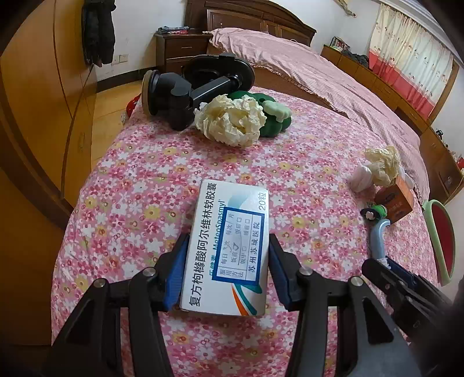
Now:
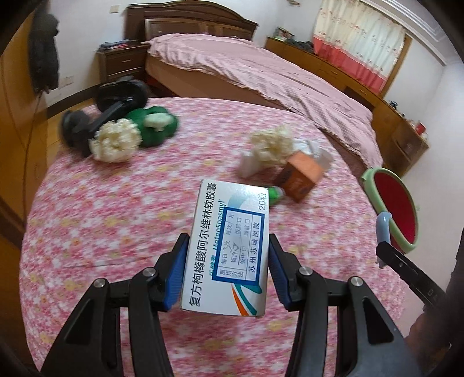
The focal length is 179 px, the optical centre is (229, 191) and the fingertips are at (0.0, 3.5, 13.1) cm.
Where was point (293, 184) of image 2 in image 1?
[394, 206]
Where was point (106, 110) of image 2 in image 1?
[210, 83]
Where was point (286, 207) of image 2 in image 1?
[385, 227]
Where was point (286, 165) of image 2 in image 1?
[391, 186]
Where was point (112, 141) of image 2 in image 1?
[234, 118]
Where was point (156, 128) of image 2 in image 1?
[277, 118]
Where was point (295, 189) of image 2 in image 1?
[393, 211]
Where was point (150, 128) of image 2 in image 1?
[271, 116]
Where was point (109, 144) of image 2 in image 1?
[229, 121]
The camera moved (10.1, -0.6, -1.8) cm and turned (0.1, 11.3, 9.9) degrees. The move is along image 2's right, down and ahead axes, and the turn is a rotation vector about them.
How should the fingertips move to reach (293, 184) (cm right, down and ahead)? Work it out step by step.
In image 1: (394, 206)
Lens distortion: too large to triangulate
Depth by eye ≈ 22.0 cm
Right of the camera ≈ 8.2 cm
Down from the camera ≈ -0.9 cm
From the fingertips = (right, down, depth) − fingertips = (8.2, -0.9, 22.0) − (0.0, 3.5, 13.1) = (8.2, -4.4, 8.9) cm
Between the fingers? no
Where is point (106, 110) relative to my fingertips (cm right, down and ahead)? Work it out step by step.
In image 1: (210, 83)
Lens distortion: too large to triangulate
Depth by eye ≈ 20.0 cm
Right of the camera ≈ -18.5 cm
Down from the camera ≈ -12.1 cm
From the fingertips = (right, down, depth) − fingertips = (-18.5, -12.1, 20.0) − (0.0, 3.5, 13.1) = (-18.5, -15.6, 6.9) cm
Between the fingers? no
